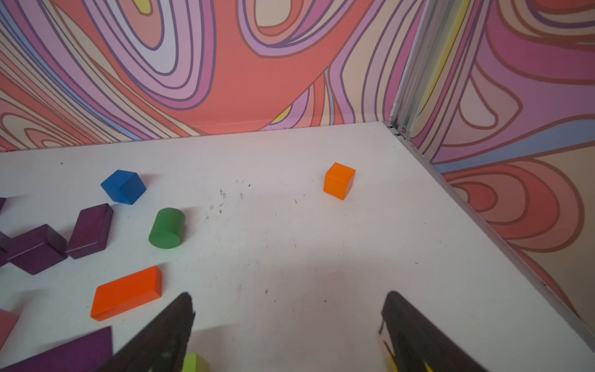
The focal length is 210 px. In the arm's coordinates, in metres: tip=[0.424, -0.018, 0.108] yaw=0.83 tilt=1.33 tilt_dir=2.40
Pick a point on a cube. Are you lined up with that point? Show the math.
Cube: pixel (125, 188)
Going straight down, the gripper lands at: (288, 363)
Error right in the image: about -0.209 m
Error up in the image: about 0.161 m
Image right, in the arm's axes = (cos(yaw), sin(yaw)) = (cos(0.83), sin(0.83)) = (0.675, 0.738)
Image up, in the arm's axes = (-sin(yaw), cos(yaw)) = (-0.738, 0.675)
Move = error right * image right + error up * image up = -0.209 * (0.675, 0.738) + 0.161 * (-0.738, 0.675) = (-0.260, -0.046) m
Target = tip + move = (0.424, -0.018) + (-0.260, -0.046) = (0.164, -0.064) m
Length of the move = sqrt((-0.260)^2 + (-0.046)^2) = 0.264 m
Lined up (within 0.02 m)? 0.264 >= 0.02, so no
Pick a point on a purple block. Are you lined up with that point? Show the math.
Purple block: pixel (87, 242)
Going straight down, the gripper lands at: (288, 363)
Error right in the image: about -0.215 m
Error up in the image: about 0.092 m
Image right, in the arm's axes = (cos(yaw), sin(yaw)) = (cos(0.83), sin(0.83)) = (0.675, 0.738)
Image up, in the arm's axes = (-sin(yaw), cos(yaw)) = (-0.738, 0.675)
Move = error right * image right + error up * image up = -0.215 * (0.675, 0.738) + 0.092 * (-0.738, 0.675) = (-0.213, -0.097) m
Target = tip + move = (0.424, -0.018) + (-0.213, -0.097) = (0.211, -0.115) m
Length of the move = sqrt((-0.213)^2 + (-0.097)^2) = 0.234 m
Lined up (within 0.02 m)? 0.234 >= 0.02, so no
